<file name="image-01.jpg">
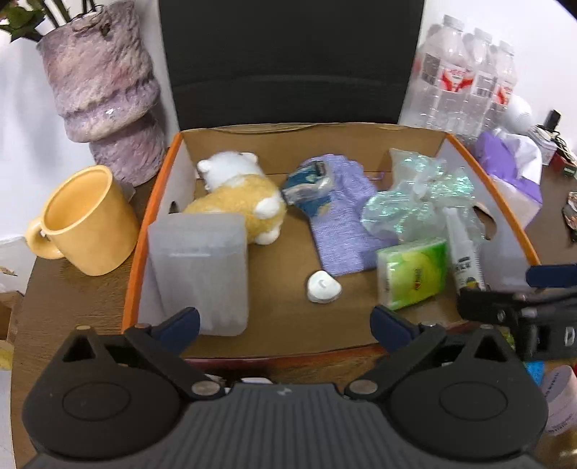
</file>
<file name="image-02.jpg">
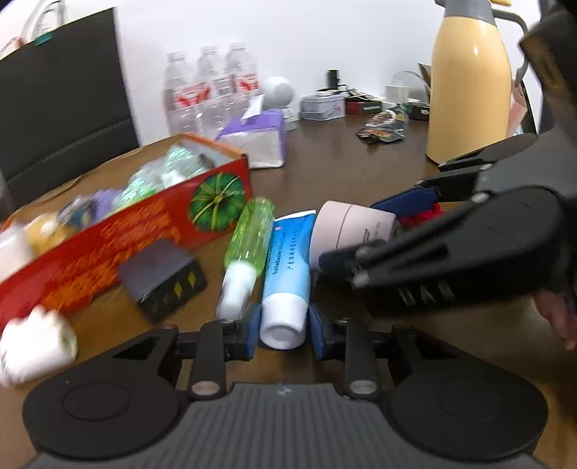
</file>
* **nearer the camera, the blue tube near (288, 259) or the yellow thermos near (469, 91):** the blue tube
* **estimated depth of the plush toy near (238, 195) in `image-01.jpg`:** 220 millimeters
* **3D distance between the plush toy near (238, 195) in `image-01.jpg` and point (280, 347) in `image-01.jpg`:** 129 millimeters
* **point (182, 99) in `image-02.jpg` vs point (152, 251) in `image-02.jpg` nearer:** point (152, 251) in `image-02.jpg`
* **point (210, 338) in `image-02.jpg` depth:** 86 millimeters
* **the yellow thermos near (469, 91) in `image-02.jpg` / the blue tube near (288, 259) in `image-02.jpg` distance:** 344 millimeters
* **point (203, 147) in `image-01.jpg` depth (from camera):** 276 millimeters
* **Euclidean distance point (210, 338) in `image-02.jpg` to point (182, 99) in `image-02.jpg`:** 524 millimeters
